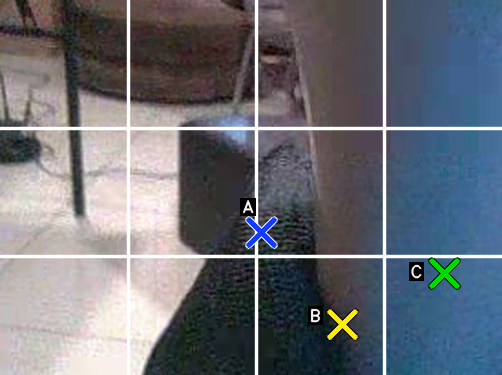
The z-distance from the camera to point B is 63 mm.
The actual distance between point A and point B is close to 12 mm.
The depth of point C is 56 mm.
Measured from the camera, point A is 71 mm away.
